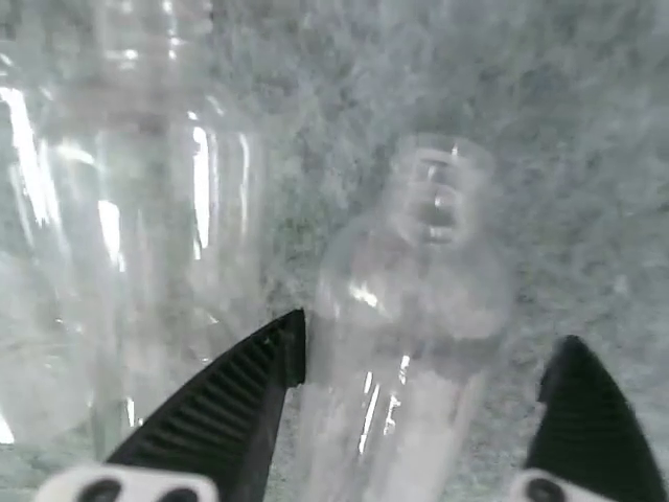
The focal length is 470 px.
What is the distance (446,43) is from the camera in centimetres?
9.2

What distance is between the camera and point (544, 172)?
10.0 centimetres

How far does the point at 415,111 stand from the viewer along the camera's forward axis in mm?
99

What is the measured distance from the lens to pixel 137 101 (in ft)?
0.345

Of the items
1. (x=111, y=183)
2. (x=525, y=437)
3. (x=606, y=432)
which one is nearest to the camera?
(x=606, y=432)

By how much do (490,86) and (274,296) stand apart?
0.243ft

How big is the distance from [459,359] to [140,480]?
7.8 cm

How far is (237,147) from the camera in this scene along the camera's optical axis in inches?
4.24

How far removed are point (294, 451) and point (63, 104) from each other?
113mm

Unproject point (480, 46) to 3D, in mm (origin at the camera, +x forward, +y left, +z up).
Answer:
(91, -26, 39)

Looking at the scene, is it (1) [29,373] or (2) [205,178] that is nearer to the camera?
(2) [205,178]

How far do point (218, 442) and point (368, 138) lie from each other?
67mm

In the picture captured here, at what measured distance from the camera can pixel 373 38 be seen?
0.093m

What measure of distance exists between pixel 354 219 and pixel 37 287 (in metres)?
0.094

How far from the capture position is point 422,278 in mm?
110

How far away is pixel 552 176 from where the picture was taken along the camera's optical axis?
0.100 m

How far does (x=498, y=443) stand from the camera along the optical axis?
0.150 metres

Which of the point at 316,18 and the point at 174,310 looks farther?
the point at 174,310

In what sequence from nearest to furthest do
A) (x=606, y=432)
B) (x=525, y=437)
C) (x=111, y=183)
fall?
(x=606, y=432) → (x=111, y=183) → (x=525, y=437)

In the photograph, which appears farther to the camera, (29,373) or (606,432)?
(29,373)

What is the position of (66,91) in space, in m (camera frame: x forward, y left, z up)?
(0.105, 0.062, 0.036)

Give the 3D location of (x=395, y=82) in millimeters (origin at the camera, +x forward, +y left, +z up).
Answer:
(98, -11, 35)

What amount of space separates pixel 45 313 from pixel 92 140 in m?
0.064
